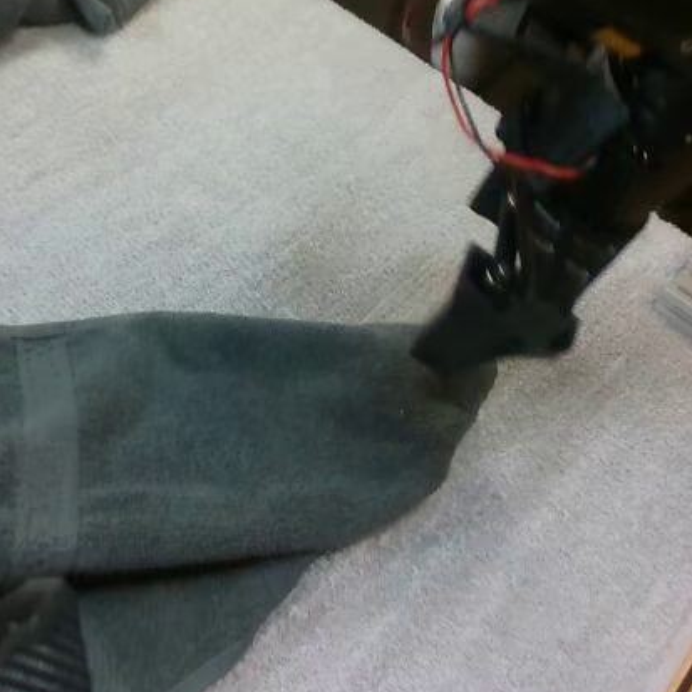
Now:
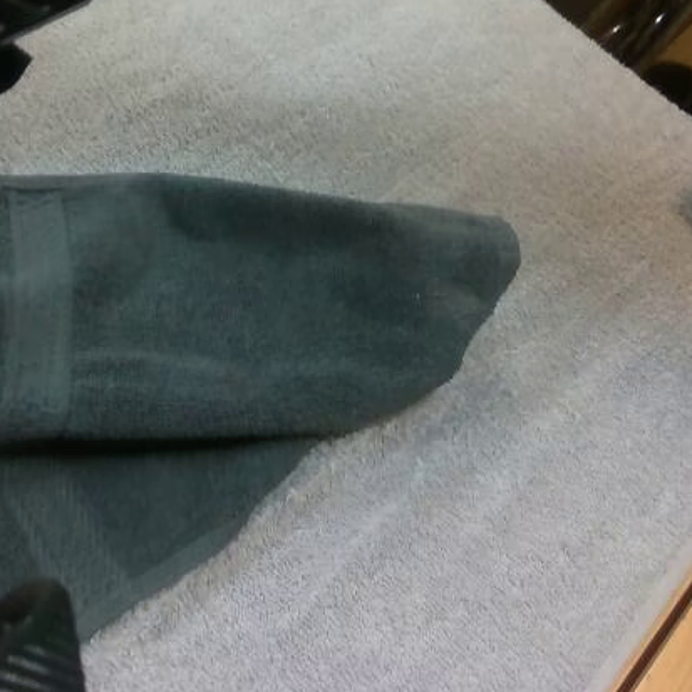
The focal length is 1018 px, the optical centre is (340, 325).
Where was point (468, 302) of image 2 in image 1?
[450, 413]
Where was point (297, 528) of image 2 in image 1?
[301, 644]
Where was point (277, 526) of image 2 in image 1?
[281, 644]
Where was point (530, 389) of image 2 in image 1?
[518, 491]
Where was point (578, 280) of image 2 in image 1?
[559, 381]
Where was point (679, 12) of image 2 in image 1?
hidden
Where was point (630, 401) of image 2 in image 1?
[616, 495]
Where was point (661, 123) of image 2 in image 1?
hidden
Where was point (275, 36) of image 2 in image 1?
[258, 172]
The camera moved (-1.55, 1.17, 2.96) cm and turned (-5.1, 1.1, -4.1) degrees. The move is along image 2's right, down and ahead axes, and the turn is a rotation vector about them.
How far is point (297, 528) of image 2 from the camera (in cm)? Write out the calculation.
Same point in image 1: (301, 644)
Lens distortion: small
Without the rotation = (301, 644) rotated by (5.1, -1.1, 4.1) degrees = (264, 543)
Shift in x = 264 - 297 = -33 px
Pixels from centre = 264 - 340 = -76 px
Depth = (focal length · move right - pixels from centre · move ahead) / shift = (1018 · (-1.55) - (-76) · 2.96) / (-33) = (-1577.9 - (-224.96)) / (-33) = -1352.94 / (-33) = 41.0 cm
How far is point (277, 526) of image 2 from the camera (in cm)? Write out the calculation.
Same point in image 1: (281, 644)
Lens distortion: small
Without the rotation = (281, 644) rotated by (5.1, -1.1, 4.1) degrees = (244, 542)
Shift in x = 244 - 277 = -33 px
Pixels from centre = 244 - 340 = -96 px
Depth = (focal length · move right - pixels from centre · move ahead) / shift = (1018 · (-1.55) - (-96) · 2.96) / (-33) = (-1577.9 - (-284.16)) / (-33) = -1293.74 / (-33) = 39.2 cm
